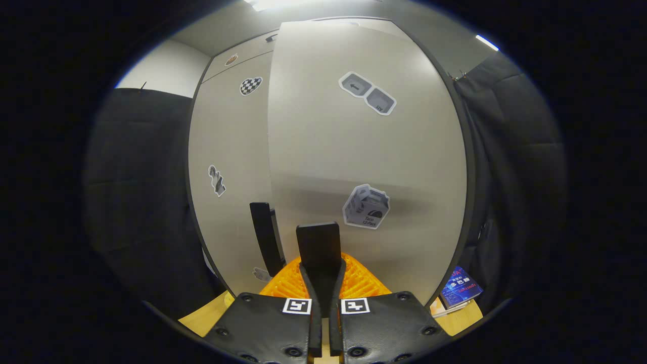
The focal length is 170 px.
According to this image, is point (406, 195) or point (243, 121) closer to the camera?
point (406, 195)

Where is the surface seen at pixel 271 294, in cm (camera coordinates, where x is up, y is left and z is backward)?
(-7.5, 3.3, -7.2)

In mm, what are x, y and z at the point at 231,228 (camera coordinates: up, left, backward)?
(-90, 173, -252)

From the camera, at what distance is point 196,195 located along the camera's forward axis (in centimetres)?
26.1

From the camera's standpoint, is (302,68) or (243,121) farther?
(243,121)

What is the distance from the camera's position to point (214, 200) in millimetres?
252

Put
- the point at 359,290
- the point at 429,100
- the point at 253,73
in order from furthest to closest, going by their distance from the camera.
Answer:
the point at 253,73 → the point at 429,100 → the point at 359,290

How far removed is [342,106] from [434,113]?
10.3 cm

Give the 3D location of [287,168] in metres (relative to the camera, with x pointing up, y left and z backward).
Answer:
(0.019, 0.037, -0.158)

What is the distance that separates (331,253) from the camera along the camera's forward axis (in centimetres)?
12.5

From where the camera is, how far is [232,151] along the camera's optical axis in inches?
9.15

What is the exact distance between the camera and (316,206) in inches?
6.29

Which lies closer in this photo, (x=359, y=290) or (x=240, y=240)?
(x=359, y=290)

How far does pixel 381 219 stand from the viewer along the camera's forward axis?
0.502 feet

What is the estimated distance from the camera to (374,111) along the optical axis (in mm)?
139

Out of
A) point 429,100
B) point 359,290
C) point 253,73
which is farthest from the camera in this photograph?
point 253,73

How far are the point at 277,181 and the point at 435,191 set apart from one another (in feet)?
0.548

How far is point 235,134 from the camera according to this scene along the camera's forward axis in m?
0.227

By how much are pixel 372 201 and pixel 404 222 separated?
1.77 inches

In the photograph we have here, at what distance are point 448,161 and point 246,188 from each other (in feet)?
0.913

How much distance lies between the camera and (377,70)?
0.431ft

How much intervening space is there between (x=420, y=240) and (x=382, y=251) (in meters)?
0.047
